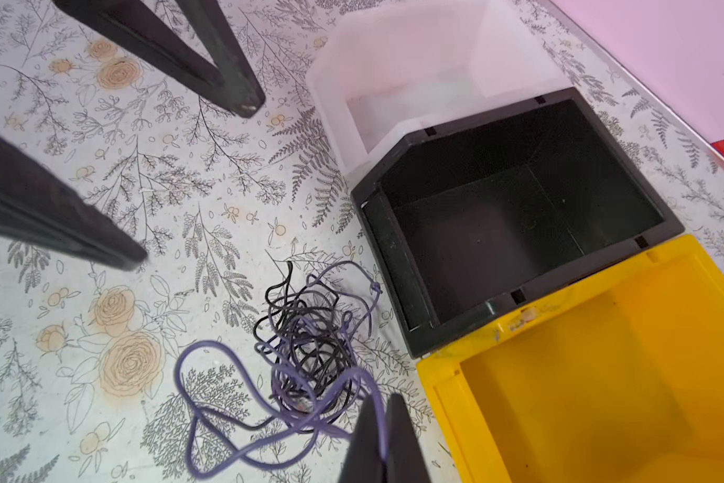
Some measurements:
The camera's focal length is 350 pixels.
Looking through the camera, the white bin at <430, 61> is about thirty-five centimetres away.
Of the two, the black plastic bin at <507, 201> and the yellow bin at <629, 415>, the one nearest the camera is the yellow bin.
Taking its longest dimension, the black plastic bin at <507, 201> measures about eighteen centimetres.
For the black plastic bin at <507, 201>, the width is twelve centimetres.
